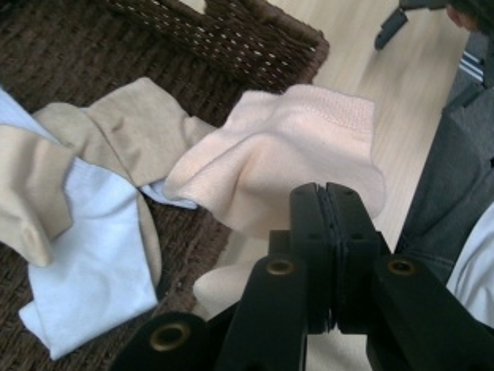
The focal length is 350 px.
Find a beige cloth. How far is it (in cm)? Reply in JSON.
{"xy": [11, 165], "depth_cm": 22.3}
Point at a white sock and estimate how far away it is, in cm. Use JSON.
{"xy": [94, 292], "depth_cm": 25.3}
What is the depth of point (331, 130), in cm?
16.2
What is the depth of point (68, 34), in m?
0.299
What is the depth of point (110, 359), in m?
0.265
